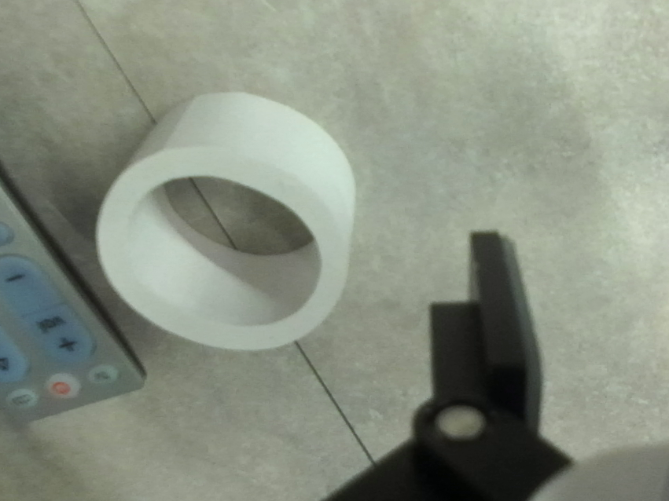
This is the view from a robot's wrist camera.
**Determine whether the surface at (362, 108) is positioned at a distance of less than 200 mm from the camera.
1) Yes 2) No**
2)

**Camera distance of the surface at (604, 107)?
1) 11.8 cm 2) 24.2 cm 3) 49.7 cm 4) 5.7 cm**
2)

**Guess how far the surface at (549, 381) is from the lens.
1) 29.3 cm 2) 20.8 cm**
1)

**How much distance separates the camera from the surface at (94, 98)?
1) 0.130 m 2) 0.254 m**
2)

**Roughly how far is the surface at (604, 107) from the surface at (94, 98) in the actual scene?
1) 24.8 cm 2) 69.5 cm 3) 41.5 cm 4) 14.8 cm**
4)

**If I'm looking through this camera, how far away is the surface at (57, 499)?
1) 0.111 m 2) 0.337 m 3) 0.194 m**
2)

